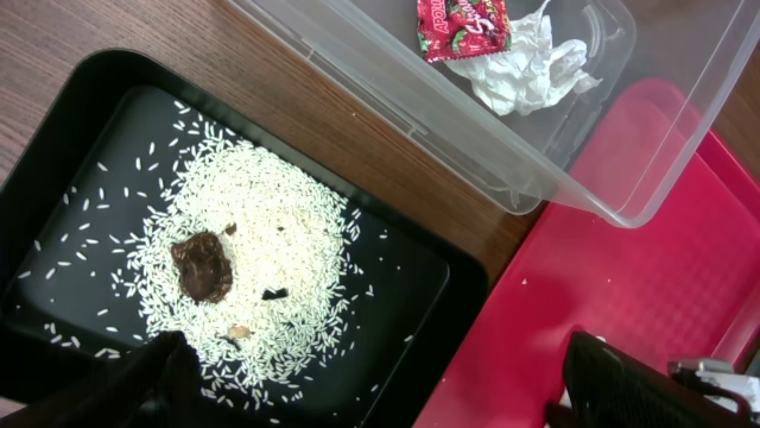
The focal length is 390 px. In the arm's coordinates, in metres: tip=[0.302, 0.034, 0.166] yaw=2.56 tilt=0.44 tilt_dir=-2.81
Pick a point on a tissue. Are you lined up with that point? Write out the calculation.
Tissue: at (524, 77)
Going straight down, the gripper lands at: (307, 236)
Error right in the image ≈ 0.133 m
Error up in the image ≈ 0.105 m
Image right, in the arm's axes = (cos(yaw), sin(yaw)) = (cos(2.56), sin(2.56)) = (-0.836, 0.549)
Image up, in the arm's axes = (-sin(yaw), cos(yaw)) = (-0.549, -0.836)
Move = error right × image right + error up × image up = 0.133 × (-0.836, 0.549) + 0.105 × (-0.549, -0.836) = (-0.169, -0.015) m
Goal = tip + move = (0.302, 0.034) + (-0.169, -0.015) = (0.133, 0.019) m
Distance to move = √((-0.169)² + (-0.015)²) = 0.170 m
Lined up (within 0.02 m)? 0.170 ≥ 0.02, so no
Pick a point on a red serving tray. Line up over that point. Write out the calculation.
Red serving tray: at (653, 285)
Going straight down, the gripper lands at: (307, 236)
Error right in the image ≈ 0.324 m
Error up in the image ≈ -0.060 m
Image right, in the arm's axes = (cos(yaw), sin(yaw)) = (cos(2.56), sin(2.56)) = (-0.836, 0.549)
Image up, in the arm's axes = (-sin(yaw), cos(yaw)) = (-0.549, -0.836)
Move = error right × image right + error up × image up = 0.324 × (-0.836, 0.549) + (-0.060) × (-0.549, -0.836) = (-0.238, 0.228) m
Goal = tip + move = (0.302, 0.034) + (-0.238, 0.228) = (0.064, 0.262) m
Distance to move = √((-0.238)² + 0.228²) = 0.330 m
Already lined up (within 0.02 m)? 0.330 ≥ 0.02, so no
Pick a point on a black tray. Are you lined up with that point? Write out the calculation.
Black tray: at (112, 114)
Going straight down, the gripper lands at: (307, 236)
Error right in the image ≈ -0.110 m
Error up in the image ≈ 0.075 m
Image right, in the arm's axes = (cos(yaw), sin(yaw)) = (cos(2.56), sin(2.56)) = (-0.836, 0.549)
Image up, in the arm's axes = (-sin(yaw), cos(yaw)) = (-0.549, -0.836)
Move = error right × image right + error up × image up = -0.110 × (-0.836, 0.549) + 0.075 × (-0.549, -0.836) = (0.051, -0.123) m
Goal = tip + move = (0.302, 0.034) + (0.051, -0.123) = (0.353, -0.089) m
Distance to move = √(0.051² + (-0.123)²) = 0.133 m
Lined up (within 0.02 m)? 0.133 ≥ 0.02, so no
